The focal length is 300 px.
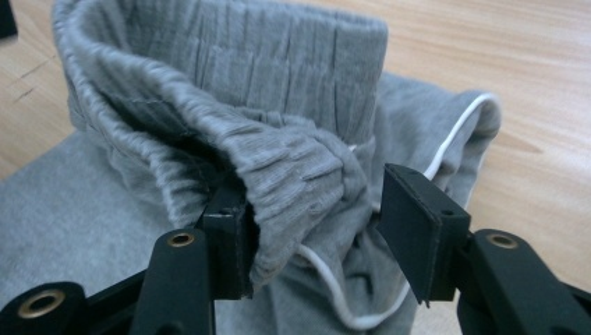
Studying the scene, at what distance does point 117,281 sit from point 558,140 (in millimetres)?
236

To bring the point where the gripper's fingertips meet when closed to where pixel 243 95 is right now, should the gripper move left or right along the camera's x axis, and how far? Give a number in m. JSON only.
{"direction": "left", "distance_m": 0.027}

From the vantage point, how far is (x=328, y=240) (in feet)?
0.320

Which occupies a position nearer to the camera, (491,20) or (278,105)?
(278,105)

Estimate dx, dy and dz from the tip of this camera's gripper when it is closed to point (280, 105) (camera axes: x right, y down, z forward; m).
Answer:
(-0.014, -0.030, 0.003)

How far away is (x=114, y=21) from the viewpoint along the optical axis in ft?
0.340

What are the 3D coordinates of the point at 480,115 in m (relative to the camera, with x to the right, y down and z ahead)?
(0.073, -0.021, 0.119)

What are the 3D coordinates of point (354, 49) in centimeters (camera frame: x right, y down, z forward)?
(1.9, -3.6, 9.3)

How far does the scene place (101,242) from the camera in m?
0.145

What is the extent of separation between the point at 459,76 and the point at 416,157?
0.118m

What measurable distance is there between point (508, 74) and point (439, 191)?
16.9 cm

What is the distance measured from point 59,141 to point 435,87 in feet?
0.746

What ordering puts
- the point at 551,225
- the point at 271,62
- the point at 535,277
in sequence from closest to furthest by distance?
the point at 535,277 < the point at 271,62 < the point at 551,225

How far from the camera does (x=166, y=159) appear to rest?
0.090 metres

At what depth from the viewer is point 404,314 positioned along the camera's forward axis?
0.112m

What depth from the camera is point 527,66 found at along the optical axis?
20.0 centimetres

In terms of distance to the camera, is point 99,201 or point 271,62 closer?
point 271,62

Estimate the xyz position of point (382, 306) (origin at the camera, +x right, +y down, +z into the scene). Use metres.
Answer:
(0.031, 0.049, 0.106)

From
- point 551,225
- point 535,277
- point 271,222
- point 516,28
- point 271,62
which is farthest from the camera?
point 516,28

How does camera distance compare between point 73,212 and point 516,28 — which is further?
point 516,28

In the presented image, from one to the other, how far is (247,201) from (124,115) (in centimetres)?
5.1

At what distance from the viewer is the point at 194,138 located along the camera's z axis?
0.094 meters

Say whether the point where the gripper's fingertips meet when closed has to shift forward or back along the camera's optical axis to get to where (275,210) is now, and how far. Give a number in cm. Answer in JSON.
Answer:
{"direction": "back", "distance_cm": 3.4}

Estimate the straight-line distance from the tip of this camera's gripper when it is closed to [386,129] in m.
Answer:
0.050

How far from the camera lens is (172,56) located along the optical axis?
110 mm

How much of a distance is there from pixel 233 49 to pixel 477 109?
9.2cm

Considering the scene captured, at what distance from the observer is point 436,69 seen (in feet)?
0.670
